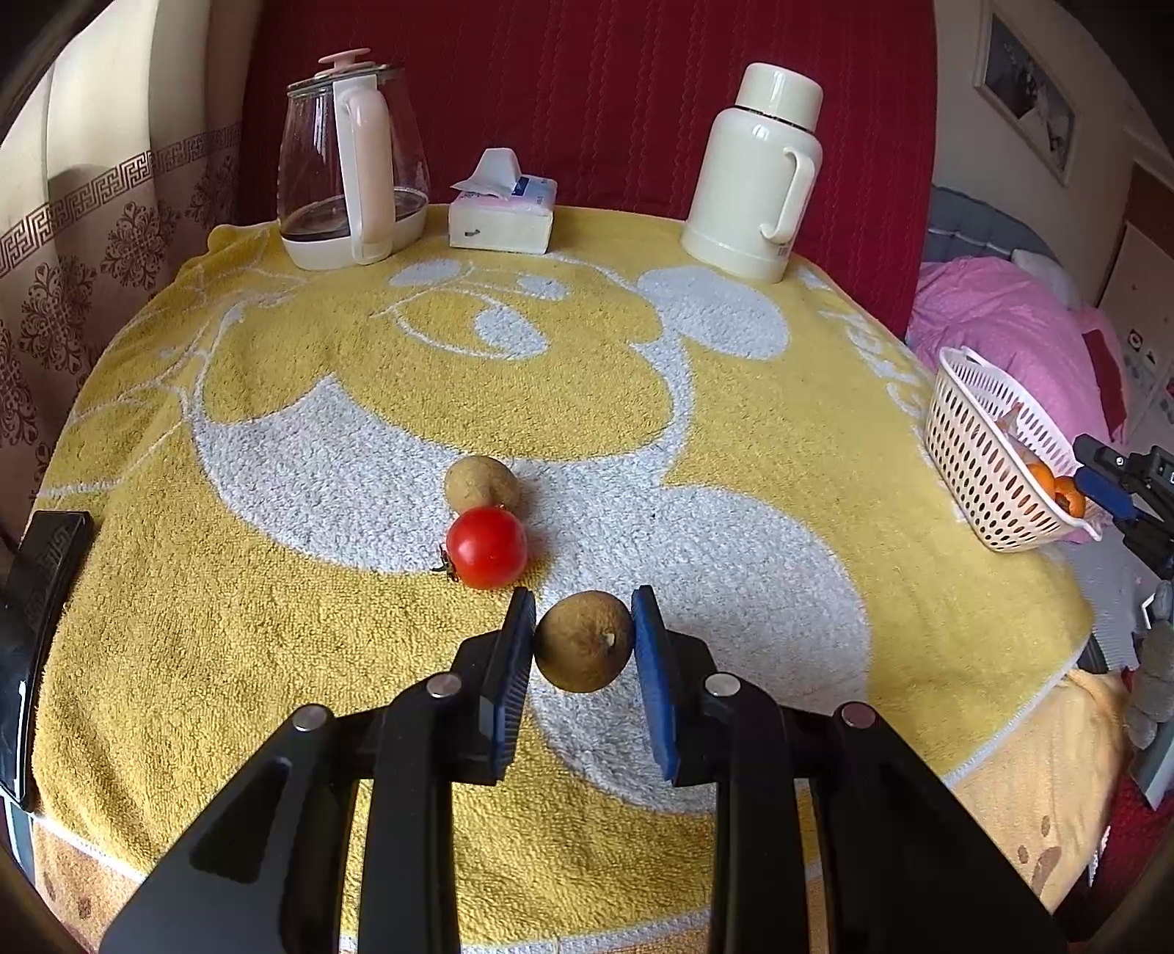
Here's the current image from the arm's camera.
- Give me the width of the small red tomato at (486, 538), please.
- ~2.8 cm.
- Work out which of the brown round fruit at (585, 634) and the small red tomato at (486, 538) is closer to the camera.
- The brown round fruit.
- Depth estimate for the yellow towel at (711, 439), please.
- ~23.3 cm.
